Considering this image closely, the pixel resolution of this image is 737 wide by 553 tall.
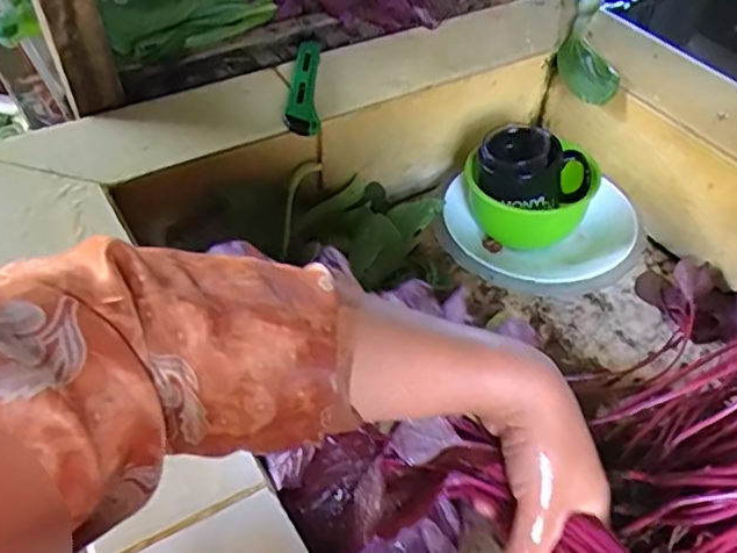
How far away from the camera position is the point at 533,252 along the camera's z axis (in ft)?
2.276

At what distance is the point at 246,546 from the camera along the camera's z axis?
35.4cm

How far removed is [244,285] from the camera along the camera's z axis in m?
0.297

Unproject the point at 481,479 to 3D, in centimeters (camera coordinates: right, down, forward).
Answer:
(6.3, 11.3, 36.8)

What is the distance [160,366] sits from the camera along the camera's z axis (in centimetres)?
26.9

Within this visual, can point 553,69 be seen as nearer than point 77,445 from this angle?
No

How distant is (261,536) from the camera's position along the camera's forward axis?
0.358 metres

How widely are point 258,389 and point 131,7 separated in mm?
487

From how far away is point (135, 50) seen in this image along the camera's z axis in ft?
2.059

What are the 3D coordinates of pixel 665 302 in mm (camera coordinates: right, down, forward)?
(299, 26, 658)

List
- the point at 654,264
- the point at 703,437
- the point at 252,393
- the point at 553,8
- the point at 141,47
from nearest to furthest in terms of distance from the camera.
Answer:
the point at 252,393 → the point at 703,437 → the point at 141,47 → the point at 654,264 → the point at 553,8

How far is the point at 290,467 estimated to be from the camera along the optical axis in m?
0.388

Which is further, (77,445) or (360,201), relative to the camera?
(360,201)

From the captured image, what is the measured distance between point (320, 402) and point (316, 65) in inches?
17.67

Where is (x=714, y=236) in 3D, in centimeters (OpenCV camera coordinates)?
(34.7, -4.0, 65.4)

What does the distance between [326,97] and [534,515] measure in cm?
45.6

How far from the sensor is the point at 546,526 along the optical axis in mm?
341

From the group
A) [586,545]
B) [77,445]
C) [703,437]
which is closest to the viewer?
[77,445]

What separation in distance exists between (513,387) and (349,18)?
1.599 ft

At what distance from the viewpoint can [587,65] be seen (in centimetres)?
69.6

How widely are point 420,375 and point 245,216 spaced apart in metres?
0.365

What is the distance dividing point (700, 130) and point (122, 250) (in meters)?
0.563
